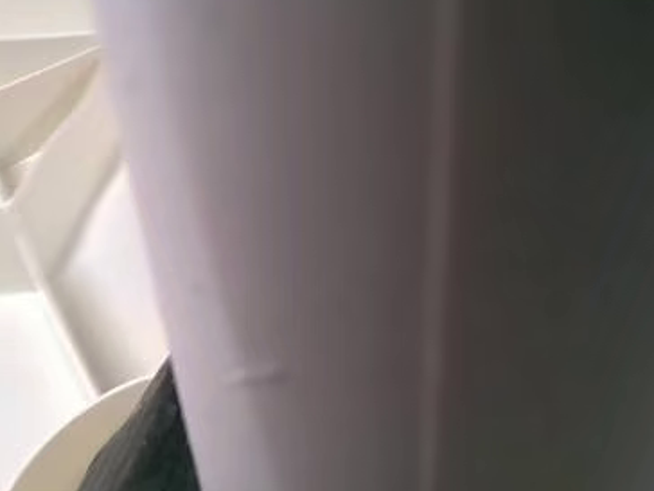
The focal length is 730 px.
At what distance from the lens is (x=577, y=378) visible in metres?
0.054

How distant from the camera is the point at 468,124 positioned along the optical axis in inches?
1.85

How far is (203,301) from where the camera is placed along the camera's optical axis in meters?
0.061

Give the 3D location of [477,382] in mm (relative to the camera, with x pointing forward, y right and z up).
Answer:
(55, 11, -10)

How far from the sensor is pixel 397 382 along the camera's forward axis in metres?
0.056

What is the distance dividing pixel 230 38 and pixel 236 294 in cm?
2.0

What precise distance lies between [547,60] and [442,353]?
0.022 meters

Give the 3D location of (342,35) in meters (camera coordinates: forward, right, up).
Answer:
(0.047, 0.001, 0.014)

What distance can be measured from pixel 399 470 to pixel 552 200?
26 mm

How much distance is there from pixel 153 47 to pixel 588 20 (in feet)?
0.104

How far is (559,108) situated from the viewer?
0.046 meters

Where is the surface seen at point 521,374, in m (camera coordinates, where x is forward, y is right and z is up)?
(0.054, 0.015, -0.010)

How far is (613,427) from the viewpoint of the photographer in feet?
0.185

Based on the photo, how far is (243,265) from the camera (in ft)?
0.185

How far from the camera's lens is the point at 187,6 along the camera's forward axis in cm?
5.1

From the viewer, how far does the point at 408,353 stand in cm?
5.4

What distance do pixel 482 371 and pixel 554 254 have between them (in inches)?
0.42
